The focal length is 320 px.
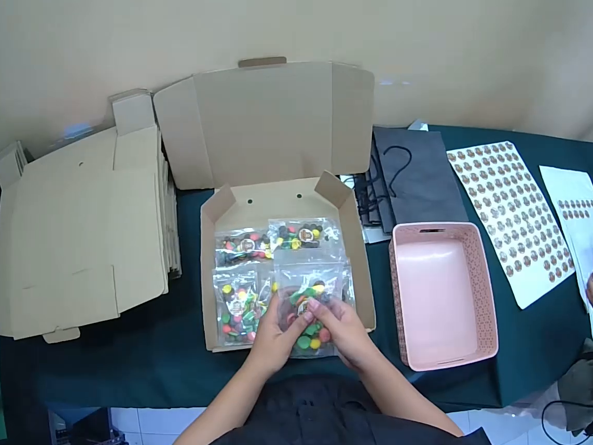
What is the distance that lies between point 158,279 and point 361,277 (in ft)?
1.29

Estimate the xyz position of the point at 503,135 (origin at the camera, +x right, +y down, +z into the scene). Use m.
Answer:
(0.695, -0.310, 0.882)

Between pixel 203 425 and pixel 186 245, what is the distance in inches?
17.58

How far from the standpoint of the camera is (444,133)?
0.85 meters

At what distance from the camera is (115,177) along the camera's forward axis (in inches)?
22.64

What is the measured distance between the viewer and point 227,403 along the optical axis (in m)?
0.39

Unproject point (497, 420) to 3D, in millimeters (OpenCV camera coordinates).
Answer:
(1042, 996, 1152)

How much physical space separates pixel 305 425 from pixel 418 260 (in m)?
0.55

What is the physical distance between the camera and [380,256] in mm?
745

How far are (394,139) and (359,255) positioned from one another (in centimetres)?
36.6

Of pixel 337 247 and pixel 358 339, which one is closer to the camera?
pixel 358 339

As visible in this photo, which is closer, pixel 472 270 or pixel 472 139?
pixel 472 270

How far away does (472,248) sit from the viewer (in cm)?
69.3

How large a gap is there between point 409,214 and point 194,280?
0.53 m

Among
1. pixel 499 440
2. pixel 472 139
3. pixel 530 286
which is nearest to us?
pixel 530 286

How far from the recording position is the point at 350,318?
430 mm

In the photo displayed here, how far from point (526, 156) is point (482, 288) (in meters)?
0.55

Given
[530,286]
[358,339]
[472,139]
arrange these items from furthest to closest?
1. [472,139]
2. [530,286]
3. [358,339]

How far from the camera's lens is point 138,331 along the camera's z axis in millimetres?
633

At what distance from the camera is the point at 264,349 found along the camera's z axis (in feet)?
1.37

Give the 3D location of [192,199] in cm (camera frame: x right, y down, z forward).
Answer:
(-27.1, -6.4, 80.3)

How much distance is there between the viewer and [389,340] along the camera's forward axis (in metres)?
0.65

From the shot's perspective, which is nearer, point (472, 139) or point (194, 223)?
point (194, 223)
